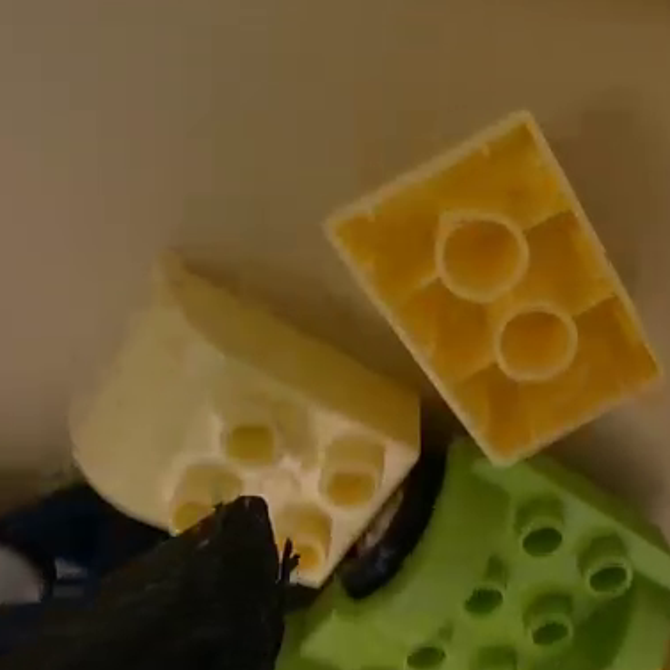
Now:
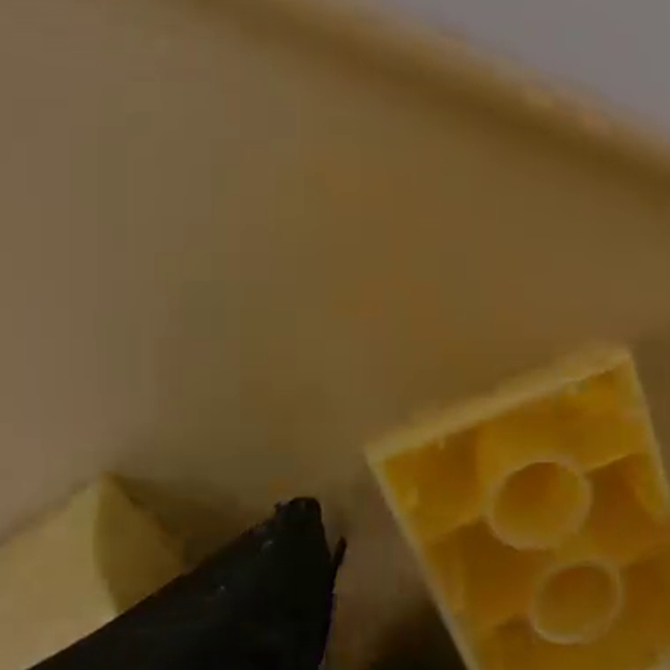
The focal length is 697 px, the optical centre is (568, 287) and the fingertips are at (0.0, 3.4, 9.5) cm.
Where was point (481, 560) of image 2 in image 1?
[450, 314]
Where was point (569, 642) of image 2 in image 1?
[533, 379]
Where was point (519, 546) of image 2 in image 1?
[471, 297]
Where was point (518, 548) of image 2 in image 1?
[470, 299]
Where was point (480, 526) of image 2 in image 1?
[439, 284]
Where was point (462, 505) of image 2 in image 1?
[420, 267]
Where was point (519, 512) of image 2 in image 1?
[470, 269]
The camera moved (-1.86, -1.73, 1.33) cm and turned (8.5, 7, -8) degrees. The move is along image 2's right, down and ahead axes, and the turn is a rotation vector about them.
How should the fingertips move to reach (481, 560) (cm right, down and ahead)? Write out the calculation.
Same point in image 1: (450, 314)
Lens distortion: small
Corrected for the turn = (450, 314) rotated by (-8.5, -7, 8) degrees = (347, 397)
Parallax in y = 397 − 560 = -163 px
Pixels from centre = 397 − 287 = 110 px
Depth = (focal length × move down − pixels from centre × move ahead) ÷ parallax = (697 × (-1.73) − 110 × 1.33) ÷ (-163) = (-1205.81 − 146.3) ÷ (-163) = -1352.11 ÷ (-163) = 8.3 cm
Right of the camera = (x − centre x) × depth ÷ focal length = (481 − 568) × 8.3 ÷ 697 = -1.0 cm
Down from the camera = (y − centre y) × depth ÷ focal length = (560 − 287) × 8.3 ÷ 697 = 3.3 cm
From the fingertips = (right, down, depth) − fingertips = (-1.0, 3.3, 8.3) − (0.0, 3.4, 9.5) = (-1.0, -0.1, -1.2) cm
Between the fingers? yes
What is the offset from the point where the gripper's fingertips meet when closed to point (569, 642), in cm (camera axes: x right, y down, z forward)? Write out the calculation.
Same point in image 1: (533, 379)
Lens distortion: small
Corrected for the turn = (533, 379) rotated by (-8.5, -7, 8) degrees = (424, 477)
Parallax in y = 477 − 642 = -165 px
Pixels from centre = 477 − 287 = 190 px
Depth = (focal length × move down − pixels from centre × move ahead) ÷ parallax = (697 × (-1.73) − 190 × 1.33) ÷ (-165) = (-1205.81 − 252.7) ÷ (-165) = -1458.51 ÷ (-165) = 8.8 cm
Right of the camera = (x − centre x) × depth ÷ focal length = (569 − 568) × 8.8 ÷ 697 = 0.0 cm
Down from the camera = (y − centre y) × depth ÷ focal length = (642 − 287) × 8.8 ÷ 697 = 4.5 cm
From the fingertips = (right, down, depth) − fingertips = (0.0, 4.5, 8.8) − (0.0, 3.4, 9.5) = (0.0, 1.1, -0.7) cm
Between the fingers? yes
